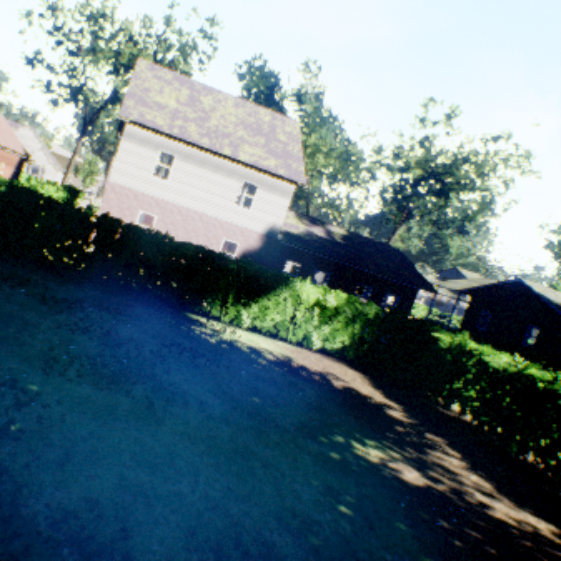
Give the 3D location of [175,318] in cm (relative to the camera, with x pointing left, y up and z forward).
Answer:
(326, -116, 1592)

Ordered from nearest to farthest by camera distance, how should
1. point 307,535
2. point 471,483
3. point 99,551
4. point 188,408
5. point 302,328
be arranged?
point 99,551, point 307,535, point 188,408, point 471,483, point 302,328

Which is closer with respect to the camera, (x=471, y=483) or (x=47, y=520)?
(x=47, y=520)

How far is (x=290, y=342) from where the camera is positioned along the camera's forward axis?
1916 cm

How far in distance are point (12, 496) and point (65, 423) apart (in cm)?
187

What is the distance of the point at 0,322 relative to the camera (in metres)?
9.60

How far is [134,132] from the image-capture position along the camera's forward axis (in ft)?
91.9

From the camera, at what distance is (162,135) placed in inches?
1109

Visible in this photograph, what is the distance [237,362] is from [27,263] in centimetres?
794

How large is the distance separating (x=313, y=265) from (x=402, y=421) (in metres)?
19.7

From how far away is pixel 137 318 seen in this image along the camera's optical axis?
14063 millimetres

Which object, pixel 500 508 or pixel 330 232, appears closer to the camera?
pixel 500 508

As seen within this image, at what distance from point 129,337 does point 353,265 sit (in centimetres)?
2159

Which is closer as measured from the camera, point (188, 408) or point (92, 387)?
point (92, 387)

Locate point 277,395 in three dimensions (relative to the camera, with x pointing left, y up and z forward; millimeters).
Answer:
(137, -2492, 11641)

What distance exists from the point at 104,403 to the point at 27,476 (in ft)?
8.33

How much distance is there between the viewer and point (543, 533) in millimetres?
9314

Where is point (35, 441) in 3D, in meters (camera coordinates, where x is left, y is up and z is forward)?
(2.86, -1.88, 5.89)

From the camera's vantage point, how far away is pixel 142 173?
93.6 ft

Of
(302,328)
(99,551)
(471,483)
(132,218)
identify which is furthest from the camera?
(132,218)

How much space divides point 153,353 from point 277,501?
5.20 m

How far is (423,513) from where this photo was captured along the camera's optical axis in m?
8.22

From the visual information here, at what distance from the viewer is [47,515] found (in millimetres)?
4719
